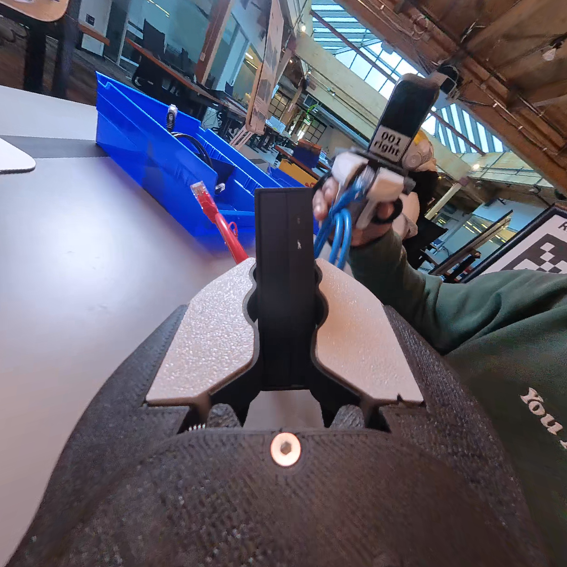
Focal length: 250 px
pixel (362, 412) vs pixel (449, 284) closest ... Pixel (362, 412).
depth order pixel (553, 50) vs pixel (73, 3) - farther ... Pixel (553, 50).
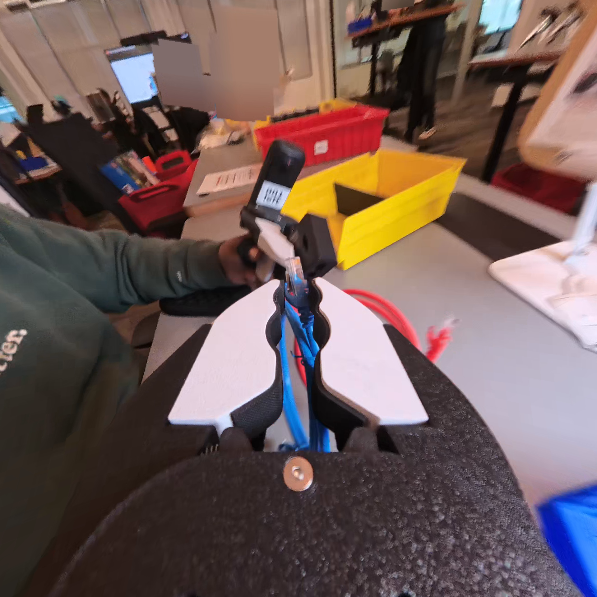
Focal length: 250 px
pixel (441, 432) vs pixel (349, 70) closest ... Pixel (441, 432).
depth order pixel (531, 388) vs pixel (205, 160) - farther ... Pixel (205, 160).
